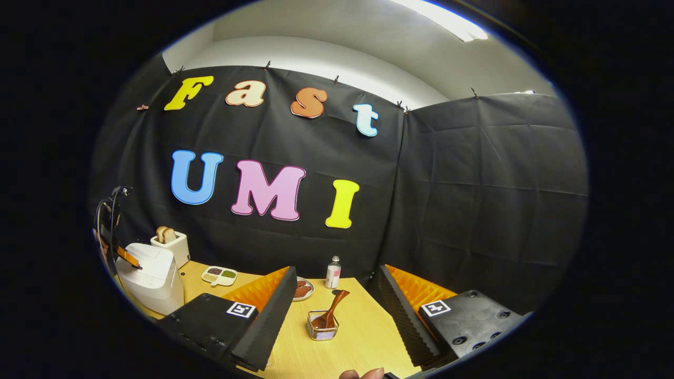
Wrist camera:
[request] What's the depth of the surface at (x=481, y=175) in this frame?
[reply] Approximately 0.658 m.
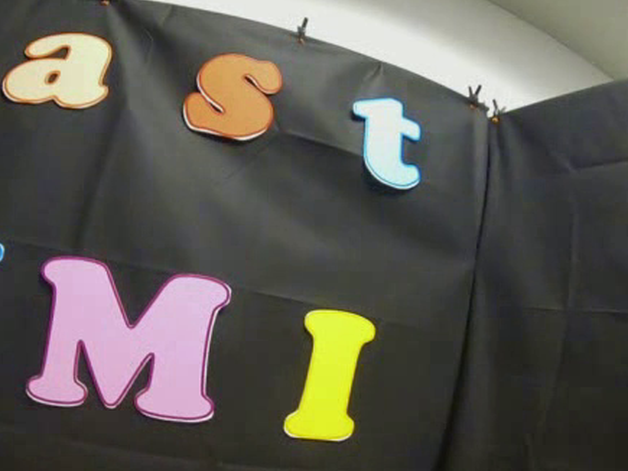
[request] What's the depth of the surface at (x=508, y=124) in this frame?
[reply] Approximately 1.387 m.
